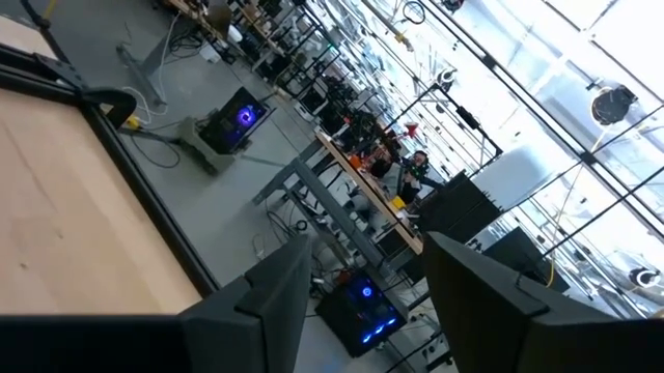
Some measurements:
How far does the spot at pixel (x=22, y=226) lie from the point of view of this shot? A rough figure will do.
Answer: It's roughly 1 foot from the lens.
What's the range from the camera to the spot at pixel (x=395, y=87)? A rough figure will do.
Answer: Maybe 14 feet.
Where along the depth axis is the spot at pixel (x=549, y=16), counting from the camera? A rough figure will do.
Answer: Roughly 11 feet.
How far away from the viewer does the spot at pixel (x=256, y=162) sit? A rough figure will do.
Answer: Somewhere near 12 feet.
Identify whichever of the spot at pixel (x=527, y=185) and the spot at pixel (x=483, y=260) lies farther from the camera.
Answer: The spot at pixel (x=527, y=185) is deeper.
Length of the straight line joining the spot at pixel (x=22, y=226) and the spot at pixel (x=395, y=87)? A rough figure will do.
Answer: 14 feet
